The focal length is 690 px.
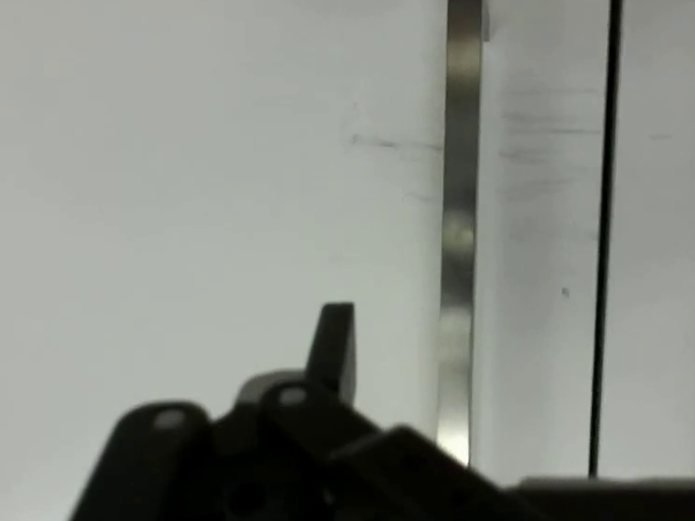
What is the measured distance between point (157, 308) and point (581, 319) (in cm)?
17.2

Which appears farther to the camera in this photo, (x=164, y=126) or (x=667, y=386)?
(x=164, y=126)

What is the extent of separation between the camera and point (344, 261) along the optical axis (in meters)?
0.273

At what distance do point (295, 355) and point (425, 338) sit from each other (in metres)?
0.053

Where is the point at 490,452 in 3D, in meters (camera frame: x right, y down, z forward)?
(0.056, 0.075, 0.266)

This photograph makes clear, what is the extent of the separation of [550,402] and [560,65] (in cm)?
12.7

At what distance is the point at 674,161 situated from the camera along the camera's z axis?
0.792 feet

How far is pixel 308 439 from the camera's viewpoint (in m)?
0.105

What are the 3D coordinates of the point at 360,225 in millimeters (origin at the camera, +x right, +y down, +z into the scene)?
(5, -14, 270)

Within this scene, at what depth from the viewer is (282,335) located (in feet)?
0.924

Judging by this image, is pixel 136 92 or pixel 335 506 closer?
pixel 335 506

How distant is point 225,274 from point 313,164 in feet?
0.190

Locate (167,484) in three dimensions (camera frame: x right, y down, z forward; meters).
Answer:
(-0.024, 0.030, 0.096)

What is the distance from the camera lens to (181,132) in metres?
0.286

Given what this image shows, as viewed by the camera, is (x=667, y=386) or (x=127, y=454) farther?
(x=667, y=386)

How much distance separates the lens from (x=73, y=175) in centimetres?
30.0

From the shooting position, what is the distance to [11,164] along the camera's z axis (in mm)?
307

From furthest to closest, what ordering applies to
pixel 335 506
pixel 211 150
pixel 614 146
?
pixel 211 150 > pixel 614 146 > pixel 335 506

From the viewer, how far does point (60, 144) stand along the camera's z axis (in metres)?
0.300

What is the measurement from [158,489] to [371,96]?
0.650 ft

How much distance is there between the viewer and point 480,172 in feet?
0.845

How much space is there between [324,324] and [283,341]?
141mm

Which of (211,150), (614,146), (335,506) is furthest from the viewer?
(211,150)
